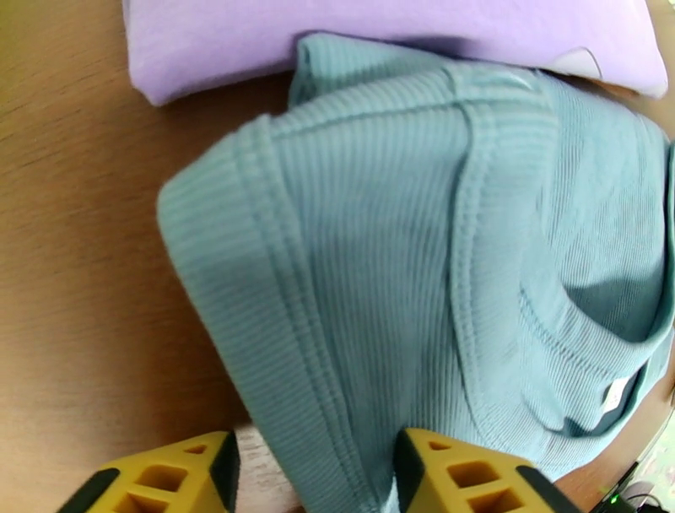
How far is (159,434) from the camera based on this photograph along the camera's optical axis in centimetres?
8.2

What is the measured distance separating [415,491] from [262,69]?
3.92 inches

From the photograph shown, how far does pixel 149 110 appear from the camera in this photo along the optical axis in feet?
0.213

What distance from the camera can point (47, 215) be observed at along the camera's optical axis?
0.063 metres

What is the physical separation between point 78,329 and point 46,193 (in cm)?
3.4

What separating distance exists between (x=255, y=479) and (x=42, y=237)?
90 millimetres

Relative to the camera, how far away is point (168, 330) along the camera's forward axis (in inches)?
3.04

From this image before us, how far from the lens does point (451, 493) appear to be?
5.6cm

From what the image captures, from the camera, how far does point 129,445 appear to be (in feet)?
0.264

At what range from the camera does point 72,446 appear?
0.247ft

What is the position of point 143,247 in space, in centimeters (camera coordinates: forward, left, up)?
(7.2, 3.9, 0.4)

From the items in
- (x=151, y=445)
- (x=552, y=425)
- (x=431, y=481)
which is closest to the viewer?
(x=431, y=481)

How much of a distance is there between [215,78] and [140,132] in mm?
20

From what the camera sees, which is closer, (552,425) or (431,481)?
(431,481)

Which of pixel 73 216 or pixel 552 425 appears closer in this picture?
pixel 73 216

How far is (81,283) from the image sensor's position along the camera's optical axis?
0.226 ft

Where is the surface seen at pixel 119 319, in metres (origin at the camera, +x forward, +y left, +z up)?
(0.073, 0.048, -0.012)
